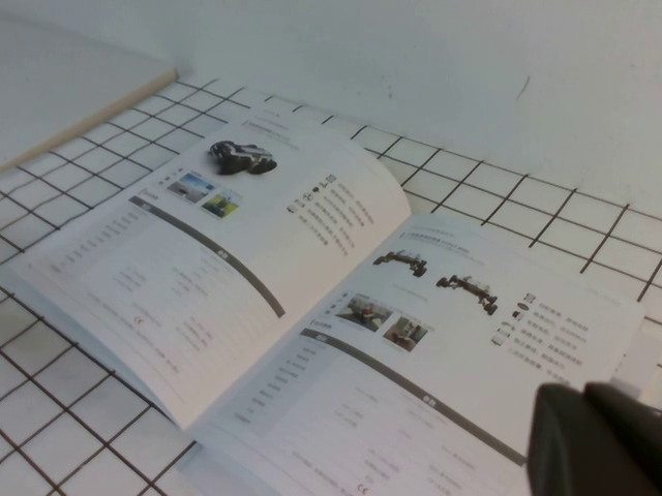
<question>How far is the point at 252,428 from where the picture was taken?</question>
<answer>Approx. 16 inches</answer>
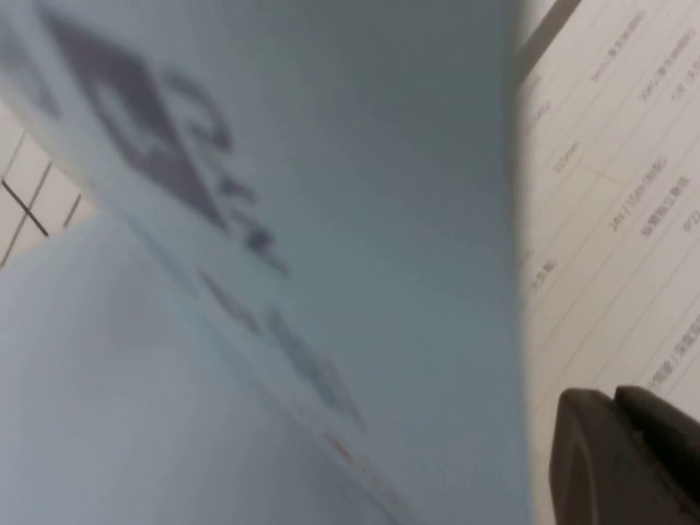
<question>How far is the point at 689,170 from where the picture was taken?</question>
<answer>Approx. 7 inches</answer>
